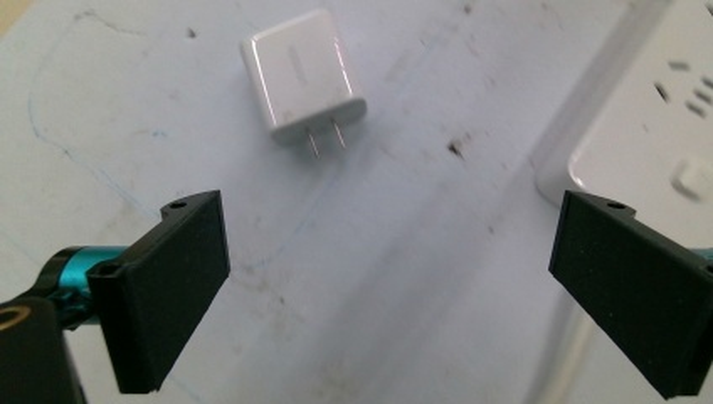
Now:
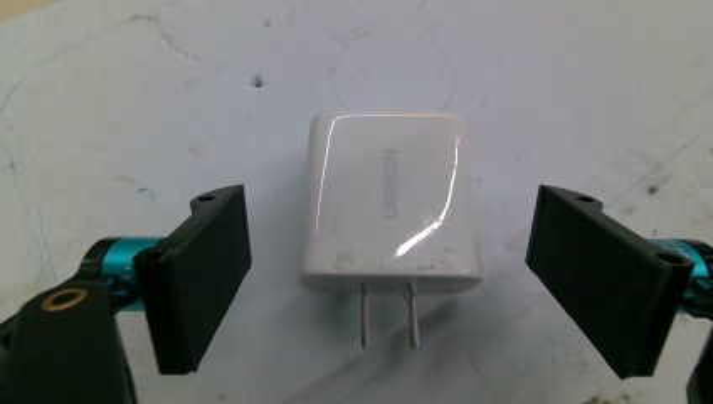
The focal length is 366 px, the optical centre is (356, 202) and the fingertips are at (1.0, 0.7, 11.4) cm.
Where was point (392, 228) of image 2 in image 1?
[306, 89]
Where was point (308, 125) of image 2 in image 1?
[238, 51]
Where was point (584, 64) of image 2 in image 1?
out of view
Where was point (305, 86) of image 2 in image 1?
[225, 24]
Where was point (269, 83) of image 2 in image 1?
[200, 32]
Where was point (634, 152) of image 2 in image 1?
out of view
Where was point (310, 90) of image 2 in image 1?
[229, 25]
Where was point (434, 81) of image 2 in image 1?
out of view
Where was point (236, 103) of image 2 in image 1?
[184, 54]
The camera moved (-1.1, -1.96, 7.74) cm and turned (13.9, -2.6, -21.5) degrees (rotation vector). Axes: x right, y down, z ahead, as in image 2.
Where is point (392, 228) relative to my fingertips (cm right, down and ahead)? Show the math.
Match in image 1: (306, 89)
Lens distortion: small
Without the rotation = (306, 89) rotated by (-13.9, 2.6, 21.5) degrees = (351, 173)
Shift in y = 173 - 228 = -55 px
Pixels from centre = 173 - 202 = -29 px
Depth = (focal length · move down - pixels from centre · move ahead) / shift = (366 · (-1.96) - (-29) · 7.74) / (-55) = (-717.36 - (-224.46)) / (-55) = -492.9 / (-55) = 9.0 cm
Right of the camera = (x - centre x) · depth / focal length = (392 - 356) · 9.0 / 366 = 0.9 cm
Down from the camera = (y - centre y) · depth / focal length = (228 - 202) · 9.0 / 366 = 0.6 cm
From the fingertips = (right, down, depth) - fingertips = (0.9, 0.6, 9.0) - (1.0, 0.7, 11.4) = (-0.1, -0.1, -2.4) cm
Between the fingers? yes
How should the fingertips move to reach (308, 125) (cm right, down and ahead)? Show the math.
Match in image 1: (238, 51)
Lens distortion: small
Without the rotation = (238, 51) rotated by (-13.9, 2.6, 21.5) degrees = (306, 120)
Shift in y = 120 - 125 = -5 px, too small to triangulate
Estimated depth ≈ 13.6 cm
Right of the camera = (x - centre x) · depth / focal length = (308 - 356) · 13.6 / 366 = -1.8 cm
Down from the camera = (y - centre y) · depth / focal length = (125 - 202) · 13.6 / 366 = -2.9 cm
From the fingertips = (right, down, depth) - fingertips = (-1.8, -2.9, 13.6) - (1.0, 0.7, 11.4) = (-2.8, -3.6, 2.2) cm
Between the fingers? no
